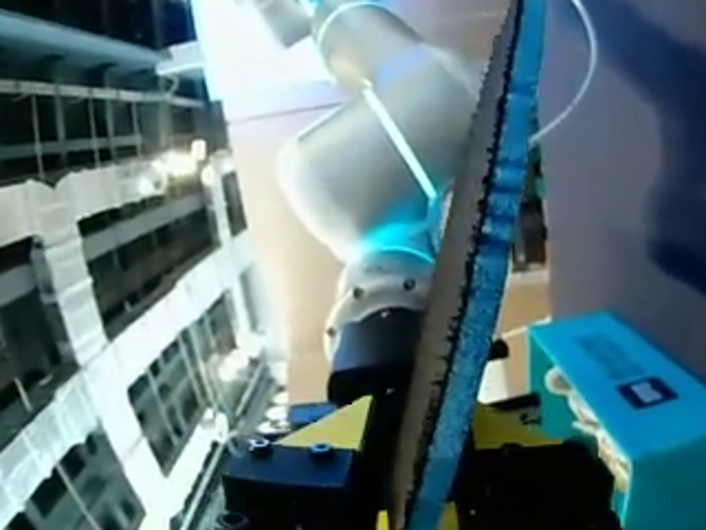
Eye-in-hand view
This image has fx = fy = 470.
Operator: Find the real distance, not the image one, between point x=350, y=133 and point x=621, y=295. I need it in centimeters. Round it. Spell it out.
Robot: Fifty-one centimetres.
Operator: what depth is point x=350, y=133 at
I need it in centimeters. Round it. Spell it out.
Robot: Thirty-three centimetres.
Operator: So how far away from us is point x=537, y=289 in this picture? I need it in centimeters. Round it. Spell it out.
Robot: Two hundred forty-four centimetres.
Operator: Need depth of point x=210, y=348 from the camera. I need it in centimeters. Round it. Spell it out.
Robot: Seven hundred fifteen centimetres.
Operator: Quick one: depth of point x=621, y=295? I need it in centimeters. Round it. Spell it out.
Robot: Sixty-one centimetres.
Operator: Depth check: which is nearer the camera, point x=97, y=60 or point x=636, y=3?
Robot: Point x=636, y=3.
Operator: Estimate how far from the lens point x=122, y=440 is. I need it in centimeters. Round it. Spell it out.
Robot: Four hundred seventy-one centimetres.
